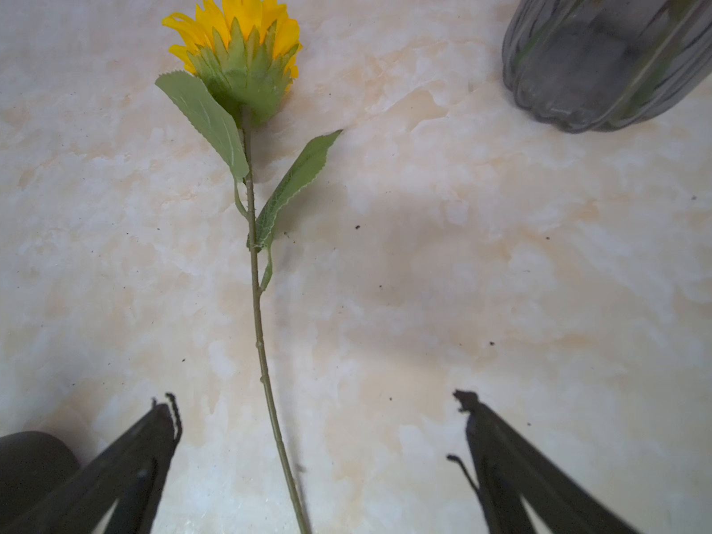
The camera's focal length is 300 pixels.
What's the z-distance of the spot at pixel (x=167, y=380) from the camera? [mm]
189 millimeters.
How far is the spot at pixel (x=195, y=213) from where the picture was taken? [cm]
21.4 centimeters.
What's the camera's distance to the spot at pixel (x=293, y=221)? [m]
0.208 meters.
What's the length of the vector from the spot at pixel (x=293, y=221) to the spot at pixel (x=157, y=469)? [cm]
15.2 centimeters.
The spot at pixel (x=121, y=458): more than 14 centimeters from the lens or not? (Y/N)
N.
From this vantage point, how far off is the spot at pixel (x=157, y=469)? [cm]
8.3 centimeters.
